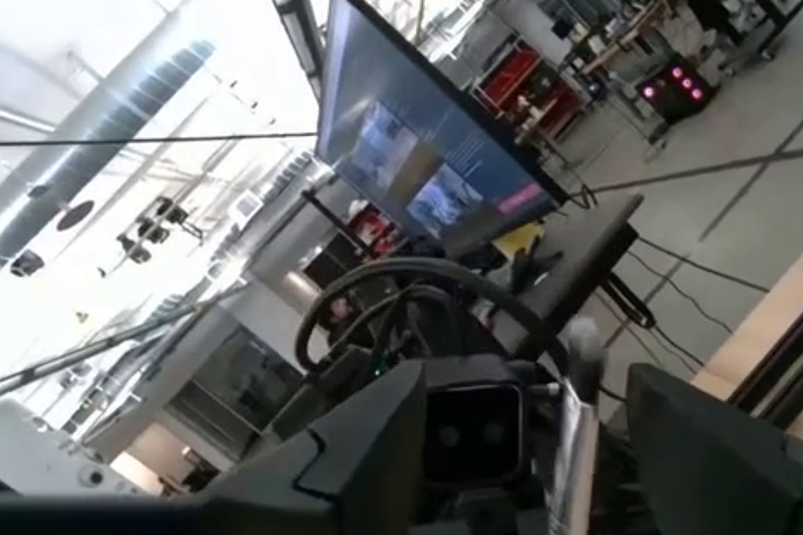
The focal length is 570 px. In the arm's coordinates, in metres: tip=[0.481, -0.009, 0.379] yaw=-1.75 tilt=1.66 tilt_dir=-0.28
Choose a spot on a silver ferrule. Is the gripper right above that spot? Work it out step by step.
Silver ferrule: pixel (570, 443)
Where the gripper would land: (569, 421)
Offset right in the picture ~ -0.003 m
Offset up in the picture ~ -0.001 m
Picture right, in the arm's axes = (cos(yaw), sin(yaw)) = (cos(-1.75), sin(-1.75)) = (-0.178, -0.984)
Picture up, in the arm's axes = (-sin(yaw), cos(yaw)) = (0.984, -0.178)
Move = offset right * picture right + offset up * picture up = -0.003 * (-0.178, -0.984) + (-0.001) * (0.984, -0.178) = (0.000, 0.003) m
New position = tip + move = (0.481, -0.009) + (0.000, 0.003) = (0.481, -0.006) m
Length of the move = sqrt(0.000**2 + 0.003**2) = 0.003 m
Lined up (within 0.02 m)? 0.003 < 0.02, so yes
